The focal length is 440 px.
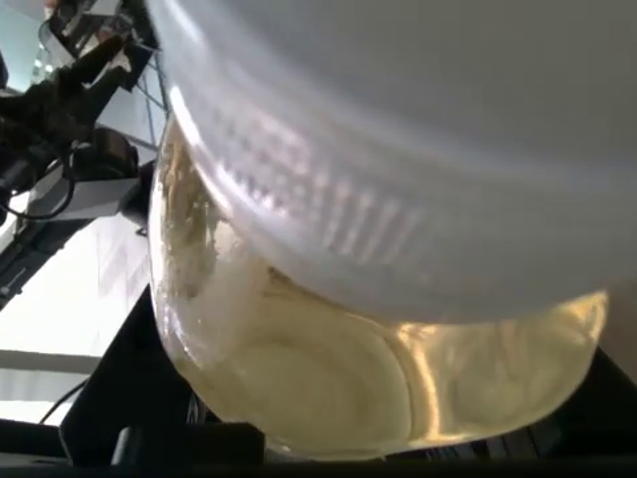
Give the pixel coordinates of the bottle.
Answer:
(397,345)

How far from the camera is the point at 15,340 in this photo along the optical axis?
1709mm

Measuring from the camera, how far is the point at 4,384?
1625 millimetres

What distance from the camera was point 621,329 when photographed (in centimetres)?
36.6

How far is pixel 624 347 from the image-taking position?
0.36 metres
